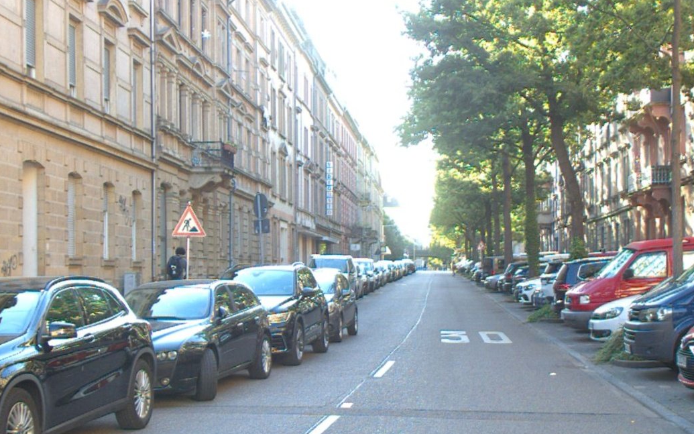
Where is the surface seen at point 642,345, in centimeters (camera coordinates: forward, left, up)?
(1559, -419, -174)

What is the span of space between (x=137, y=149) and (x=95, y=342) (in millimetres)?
24013

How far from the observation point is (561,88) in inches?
1133

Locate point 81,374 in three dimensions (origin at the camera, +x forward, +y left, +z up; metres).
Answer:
(9.20, 2.29, -1.29)

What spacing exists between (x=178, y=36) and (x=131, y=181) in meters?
8.00

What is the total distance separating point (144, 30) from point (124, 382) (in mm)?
25141

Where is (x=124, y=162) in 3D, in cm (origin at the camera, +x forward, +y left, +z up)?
(3149, 653, 151)

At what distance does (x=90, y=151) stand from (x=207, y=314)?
1464 cm

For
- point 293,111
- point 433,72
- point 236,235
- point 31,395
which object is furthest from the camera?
point 293,111

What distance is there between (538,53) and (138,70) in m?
12.2

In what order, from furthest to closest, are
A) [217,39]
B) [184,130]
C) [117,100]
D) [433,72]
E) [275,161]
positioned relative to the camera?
[275,161]
[217,39]
[184,130]
[117,100]
[433,72]

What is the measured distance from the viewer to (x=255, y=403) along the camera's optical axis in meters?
12.8

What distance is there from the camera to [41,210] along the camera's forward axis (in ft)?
82.5

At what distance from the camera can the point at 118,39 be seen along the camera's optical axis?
31.0m

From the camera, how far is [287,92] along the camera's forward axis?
2631 inches

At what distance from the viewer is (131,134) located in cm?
3224

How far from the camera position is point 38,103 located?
81.4ft

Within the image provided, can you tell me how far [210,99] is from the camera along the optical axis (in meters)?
43.5

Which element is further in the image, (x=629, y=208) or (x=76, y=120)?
(x=629, y=208)

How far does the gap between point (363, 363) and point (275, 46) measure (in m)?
45.3

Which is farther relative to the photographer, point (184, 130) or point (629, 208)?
point (629, 208)

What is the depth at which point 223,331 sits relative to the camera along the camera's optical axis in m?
13.8

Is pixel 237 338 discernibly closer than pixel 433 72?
Yes
